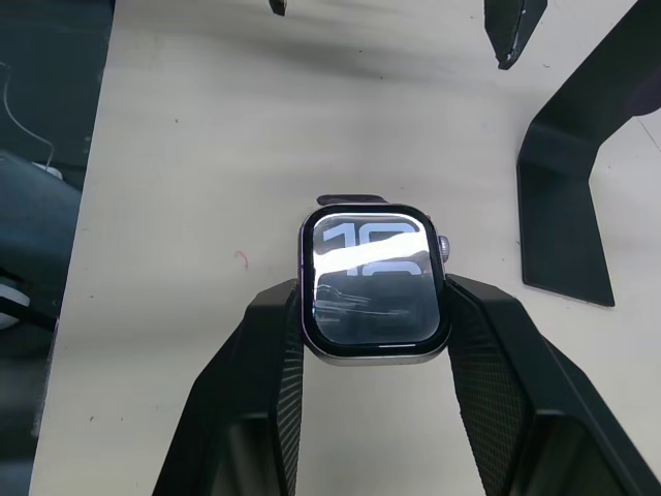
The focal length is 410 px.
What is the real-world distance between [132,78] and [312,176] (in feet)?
0.382

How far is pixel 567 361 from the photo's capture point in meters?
0.064

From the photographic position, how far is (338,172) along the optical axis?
220 millimetres

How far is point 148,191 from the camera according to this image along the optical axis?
0.629 ft

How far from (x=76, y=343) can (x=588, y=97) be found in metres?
0.289

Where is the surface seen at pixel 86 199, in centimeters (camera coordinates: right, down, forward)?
(-11.2, -2.3, 18.4)

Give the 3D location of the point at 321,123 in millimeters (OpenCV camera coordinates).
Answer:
(-6, -73, 234)

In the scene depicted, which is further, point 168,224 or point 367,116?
point 367,116

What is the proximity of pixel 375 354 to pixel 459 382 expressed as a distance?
21 millimetres

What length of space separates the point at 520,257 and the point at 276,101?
0.534ft

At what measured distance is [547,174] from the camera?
0.256 m

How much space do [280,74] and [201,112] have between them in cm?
5.7

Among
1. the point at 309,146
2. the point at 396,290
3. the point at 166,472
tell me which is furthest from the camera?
the point at 309,146

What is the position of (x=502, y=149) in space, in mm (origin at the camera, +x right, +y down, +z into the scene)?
(111, -65, 262)

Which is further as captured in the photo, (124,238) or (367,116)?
(367,116)

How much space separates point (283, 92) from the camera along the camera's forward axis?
24.0 centimetres

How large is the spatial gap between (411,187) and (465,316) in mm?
151

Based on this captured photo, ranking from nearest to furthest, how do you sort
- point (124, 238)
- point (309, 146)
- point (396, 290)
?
1. point (396, 290)
2. point (124, 238)
3. point (309, 146)

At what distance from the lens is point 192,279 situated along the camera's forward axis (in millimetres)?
174

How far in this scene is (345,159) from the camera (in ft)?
0.739

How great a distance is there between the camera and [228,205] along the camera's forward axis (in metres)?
0.196

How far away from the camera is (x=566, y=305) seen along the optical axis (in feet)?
0.692

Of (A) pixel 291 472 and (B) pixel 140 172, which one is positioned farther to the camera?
(B) pixel 140 172
